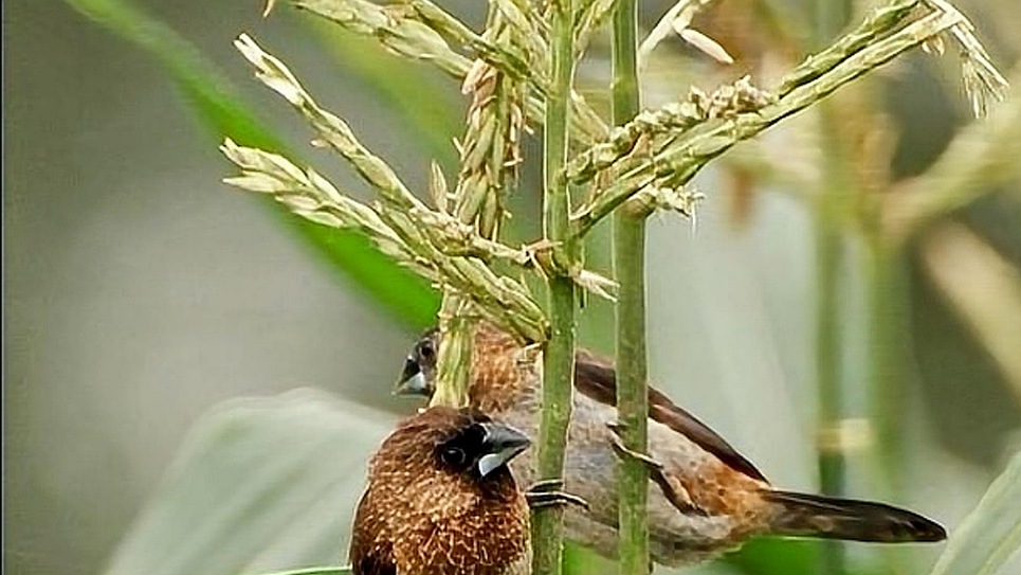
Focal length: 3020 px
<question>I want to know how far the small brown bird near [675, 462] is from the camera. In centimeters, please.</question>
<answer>It's 62.8 centimeters away.</answer>
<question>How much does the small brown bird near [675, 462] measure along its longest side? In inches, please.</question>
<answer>4.4 inches.</answer>
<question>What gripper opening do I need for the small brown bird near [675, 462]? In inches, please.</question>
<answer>It measures about 1.3 inches.</answer>
